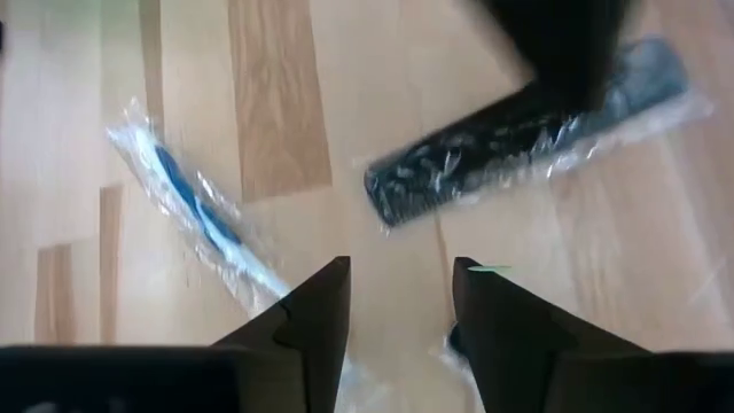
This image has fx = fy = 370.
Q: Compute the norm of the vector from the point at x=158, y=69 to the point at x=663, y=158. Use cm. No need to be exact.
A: 24 cm
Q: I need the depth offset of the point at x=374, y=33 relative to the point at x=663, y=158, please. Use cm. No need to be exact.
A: 4 cm
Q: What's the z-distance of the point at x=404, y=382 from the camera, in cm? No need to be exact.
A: 15 cm
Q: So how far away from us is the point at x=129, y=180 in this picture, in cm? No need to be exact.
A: 20 cm
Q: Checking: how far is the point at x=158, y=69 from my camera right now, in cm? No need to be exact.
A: 21 cm
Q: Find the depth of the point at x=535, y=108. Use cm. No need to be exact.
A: 15 cm
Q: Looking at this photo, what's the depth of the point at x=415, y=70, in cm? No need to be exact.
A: 17 cm
